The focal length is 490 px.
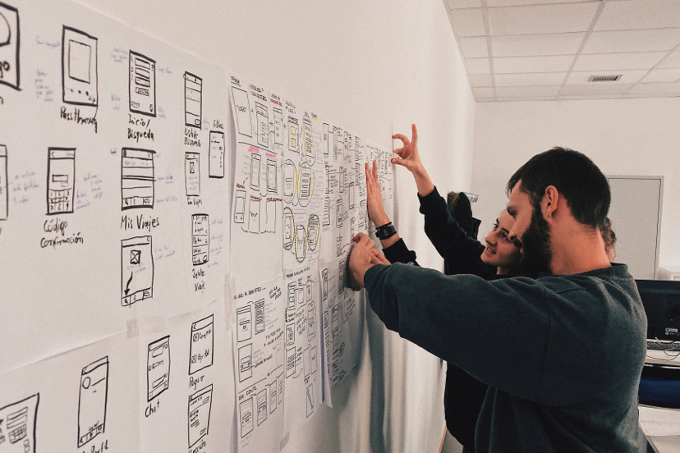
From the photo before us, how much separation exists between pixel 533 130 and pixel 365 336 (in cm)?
539

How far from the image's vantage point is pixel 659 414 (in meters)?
2.16

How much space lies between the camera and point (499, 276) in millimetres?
1701

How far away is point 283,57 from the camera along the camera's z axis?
88 centimetres

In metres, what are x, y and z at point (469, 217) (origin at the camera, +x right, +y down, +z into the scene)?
(0.82, -0.06, 3.12)

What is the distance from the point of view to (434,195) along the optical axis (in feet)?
6.25

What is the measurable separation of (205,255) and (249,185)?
16cm

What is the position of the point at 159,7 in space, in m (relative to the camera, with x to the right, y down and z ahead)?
(-0.21, -0.25, 0.56)

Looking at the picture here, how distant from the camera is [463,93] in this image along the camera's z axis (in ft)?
15.0

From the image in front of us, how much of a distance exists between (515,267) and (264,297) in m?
1.05

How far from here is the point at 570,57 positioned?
4371mm

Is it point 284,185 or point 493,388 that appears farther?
point 493,388

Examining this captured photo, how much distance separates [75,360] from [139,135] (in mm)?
239

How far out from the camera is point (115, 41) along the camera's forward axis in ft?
1.60

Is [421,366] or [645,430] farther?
[421,366]

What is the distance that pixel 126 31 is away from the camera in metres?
0.50

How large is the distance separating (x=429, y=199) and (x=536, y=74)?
145 inches

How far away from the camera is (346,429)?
4.33 ft

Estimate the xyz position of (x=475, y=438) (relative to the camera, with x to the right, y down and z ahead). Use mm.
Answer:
(346, 541, 1234)

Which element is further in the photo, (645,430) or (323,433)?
(645,430)

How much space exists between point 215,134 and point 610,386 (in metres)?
0.96

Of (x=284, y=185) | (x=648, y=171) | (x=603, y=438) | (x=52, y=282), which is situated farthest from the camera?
(x=648, y=171)

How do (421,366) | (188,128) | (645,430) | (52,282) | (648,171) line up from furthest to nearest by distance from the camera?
(648,171) > (421,366) > (645,430) > (188,128) > (52,282)
